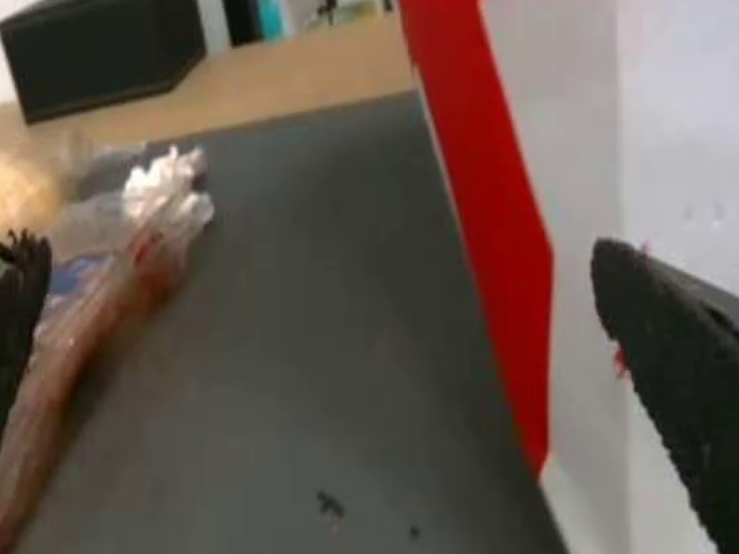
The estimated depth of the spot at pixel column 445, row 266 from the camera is 36 cm.
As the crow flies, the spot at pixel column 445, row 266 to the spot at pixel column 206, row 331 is 13 cm.
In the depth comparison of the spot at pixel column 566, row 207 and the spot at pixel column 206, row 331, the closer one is the spot at pixel column 566, row 207.
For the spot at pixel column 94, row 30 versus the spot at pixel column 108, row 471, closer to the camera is the spot at pixel column 108, row 471.
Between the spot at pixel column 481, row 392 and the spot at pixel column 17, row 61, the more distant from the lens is the spot at pixel column 17, row 61.
